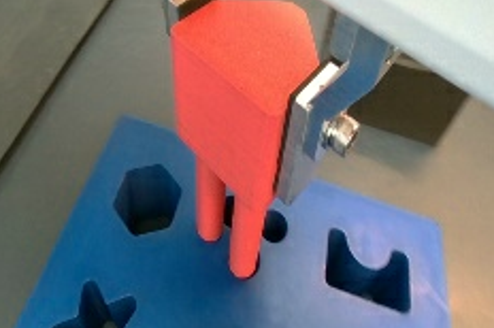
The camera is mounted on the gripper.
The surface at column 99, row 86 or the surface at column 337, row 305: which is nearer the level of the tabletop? the surface at column 99, row 86
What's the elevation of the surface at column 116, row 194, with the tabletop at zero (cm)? approximately 5.0 centimetres
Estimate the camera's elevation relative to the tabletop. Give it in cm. approximately 22.9 centimetres
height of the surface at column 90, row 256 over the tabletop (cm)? approximately 5.0 centimetres
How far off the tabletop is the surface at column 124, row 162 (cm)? approximately 5.0 centimetres
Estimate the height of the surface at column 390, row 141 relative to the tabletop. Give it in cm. approximately 0.0 centimetres
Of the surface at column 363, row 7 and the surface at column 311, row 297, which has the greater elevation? the surface at column 363, row 7
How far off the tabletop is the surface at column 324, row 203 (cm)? approximately 5.0 centimetres
